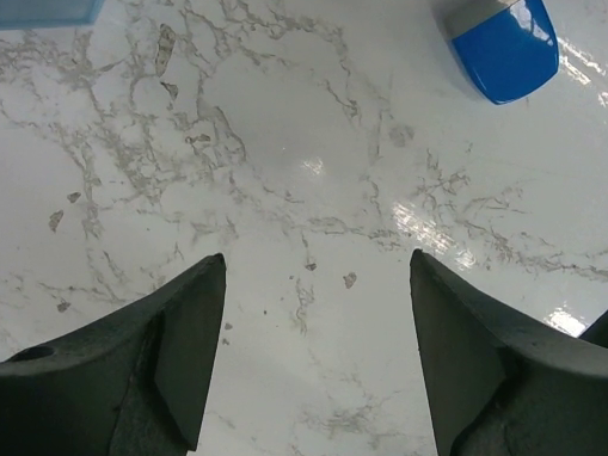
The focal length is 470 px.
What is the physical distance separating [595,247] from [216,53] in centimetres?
24.0

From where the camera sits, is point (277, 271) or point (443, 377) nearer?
point (443, 377)

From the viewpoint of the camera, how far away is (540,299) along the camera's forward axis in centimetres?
28.1

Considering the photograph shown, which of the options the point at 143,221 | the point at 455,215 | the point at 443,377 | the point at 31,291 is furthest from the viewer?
the point at 31,291

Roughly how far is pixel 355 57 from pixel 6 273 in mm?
260

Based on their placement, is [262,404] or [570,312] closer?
[570,312]

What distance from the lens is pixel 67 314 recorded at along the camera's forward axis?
31.8 cm

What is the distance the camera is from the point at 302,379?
32.0cm

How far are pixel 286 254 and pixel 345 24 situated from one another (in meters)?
0.14

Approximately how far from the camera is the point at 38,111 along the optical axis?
267mm

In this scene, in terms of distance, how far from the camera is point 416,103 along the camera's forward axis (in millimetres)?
244

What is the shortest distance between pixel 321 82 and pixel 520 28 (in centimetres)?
9.9

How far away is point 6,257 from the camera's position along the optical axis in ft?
1.00

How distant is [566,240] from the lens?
265 mm

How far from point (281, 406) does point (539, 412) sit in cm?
29.0

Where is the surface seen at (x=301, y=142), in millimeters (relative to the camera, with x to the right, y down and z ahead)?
(-1, -48, 259)

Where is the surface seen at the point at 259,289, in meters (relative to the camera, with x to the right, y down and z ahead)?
(-0.027, 0.038, 0.297)

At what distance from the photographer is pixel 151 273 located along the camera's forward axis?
0.983 ft

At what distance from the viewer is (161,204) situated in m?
0.28

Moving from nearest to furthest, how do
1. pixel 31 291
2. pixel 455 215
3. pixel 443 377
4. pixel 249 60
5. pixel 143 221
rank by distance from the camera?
pixel 443 377
pixel 249 60
pixel 455 215
pixel 143 221
pixel 31 291

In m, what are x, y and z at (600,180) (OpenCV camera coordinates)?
(0.164, -0.026, 0.251)

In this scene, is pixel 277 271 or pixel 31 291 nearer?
pixel 277 271

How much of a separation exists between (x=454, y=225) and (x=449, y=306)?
175mm
